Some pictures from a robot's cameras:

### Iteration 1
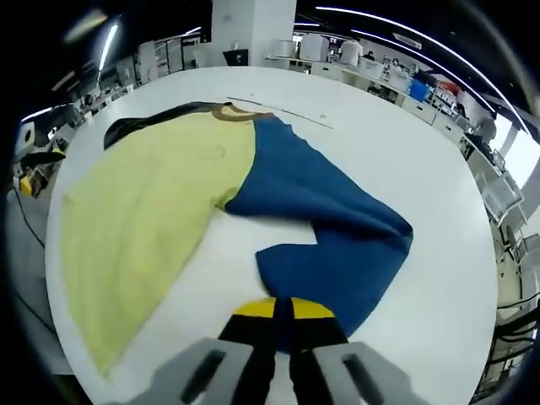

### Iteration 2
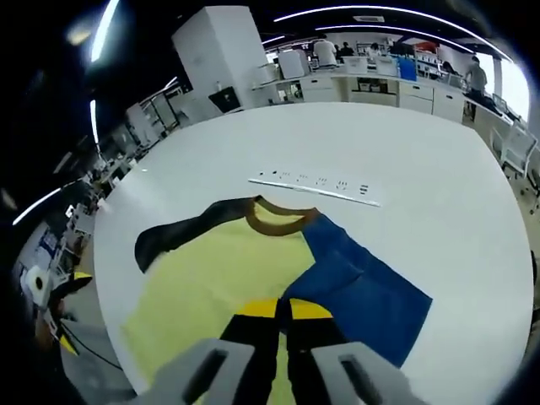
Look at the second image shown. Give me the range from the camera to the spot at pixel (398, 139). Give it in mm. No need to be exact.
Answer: Around 382 mm.

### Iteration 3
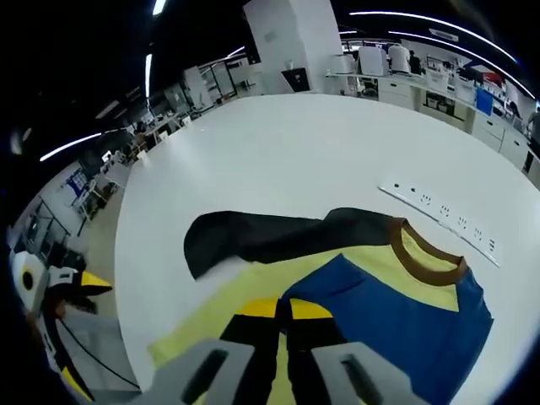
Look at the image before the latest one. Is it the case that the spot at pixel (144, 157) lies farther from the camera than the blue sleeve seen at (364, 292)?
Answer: Yes.
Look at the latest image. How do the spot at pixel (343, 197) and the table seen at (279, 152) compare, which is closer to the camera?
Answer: The spot at pixel (343, 197) is nearer.
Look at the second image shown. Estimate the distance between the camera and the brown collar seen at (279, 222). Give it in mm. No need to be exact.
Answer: Roughly 300 mm from the viewpoint.
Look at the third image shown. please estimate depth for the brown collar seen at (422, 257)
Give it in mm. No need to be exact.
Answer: Close to 177 mm.
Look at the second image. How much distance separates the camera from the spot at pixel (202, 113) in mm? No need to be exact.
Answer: Around 2649 mm.
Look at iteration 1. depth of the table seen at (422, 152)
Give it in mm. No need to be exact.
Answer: About 303 mm.
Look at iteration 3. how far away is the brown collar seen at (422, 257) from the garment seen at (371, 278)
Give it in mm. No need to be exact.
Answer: Straight line: 84 mm.
